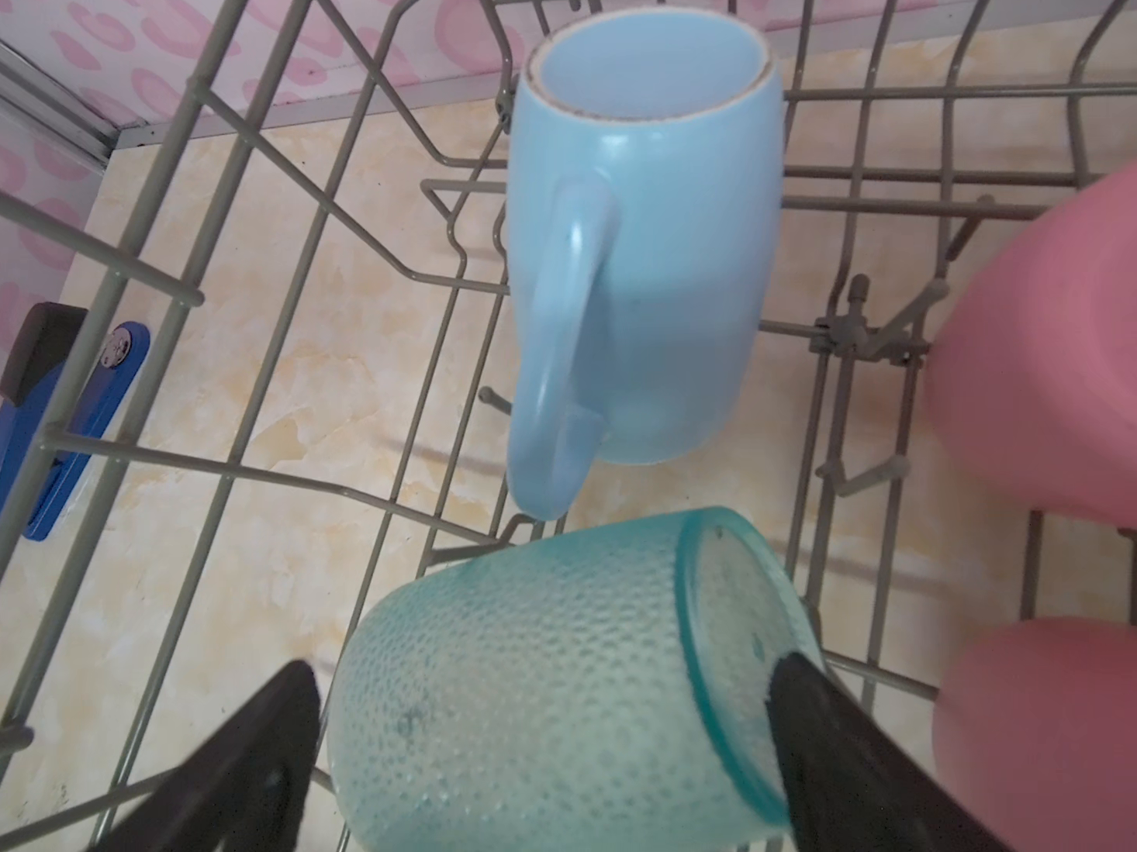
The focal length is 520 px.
Can you estimate how wide the light-blue mug actually is? (in mm) Just the number.
67
How far is the light-blue mug at x=647, y=126 away from the blue stapler at x=53, y=323? (in mm) Just the number.
402
Which of the light-blue mug and the blue stapler is the camera farther from?
blue stapler
